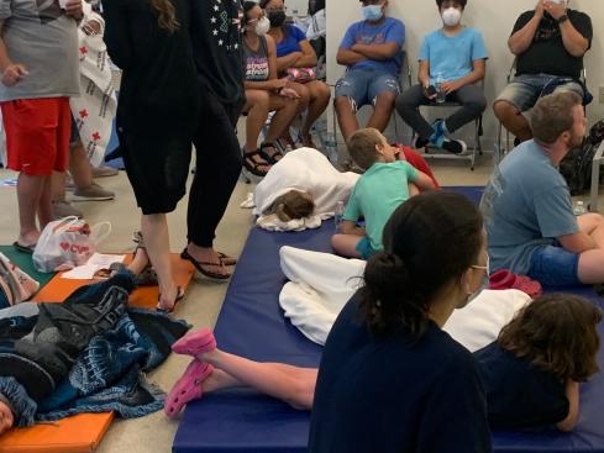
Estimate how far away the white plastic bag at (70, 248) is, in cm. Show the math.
Edges: (40, 233), (109, 233)
Real span ~ 31.2 cm
Span in the image = 109 - 40 = 69 px
Focal length ~ 850 px
Distance = focal length * real span / span in the image = 850 * 31.2 / 69 = 384.3 cm
